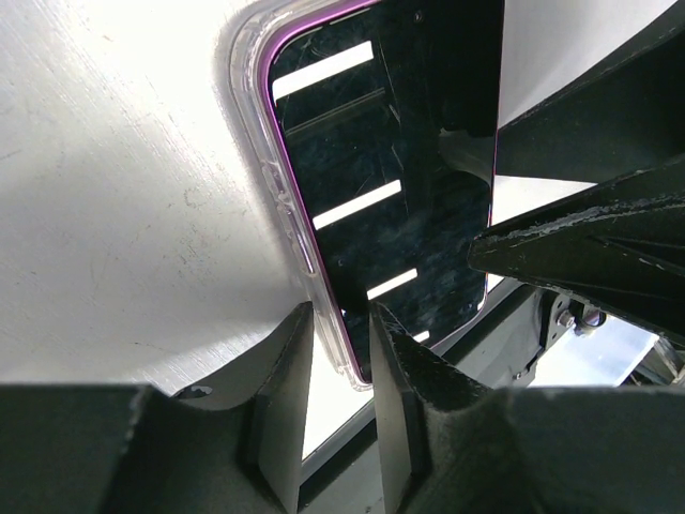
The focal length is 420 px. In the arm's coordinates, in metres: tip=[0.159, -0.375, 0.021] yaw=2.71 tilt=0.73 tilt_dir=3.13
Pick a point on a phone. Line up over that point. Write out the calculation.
Phone: at (383, 93)
Where the gripper would land: (340, 312)
Error right in the image ≈ 0.013 m
Error up in the image ≈ 0.072 m
Image right, in the arm's axes = (cos(yaw), sin(yaw)) = (cos(2.71), sin(2.71)) = (-0.908, 0.418)
Image up, in the arm's axes = (-sin(yaw), cos(yaw)) = (-0.418, -0.908)
Move = error right × image right + error up × image up = 0.013 × (-0.908, 0.418) + 0.072 × (-0.418, -0.908) = (-0.042, -0.060) m
Goal = tip + move = (0.159, -0.375) + (-0.042, -0.060) = (0.117, -0.435) m
Distance to move = √((-0.042)² + (-0.060)²) = 0.073 m
Lined up before moving (within 0.02 m)? 0.073 ≥ 0.02, so no
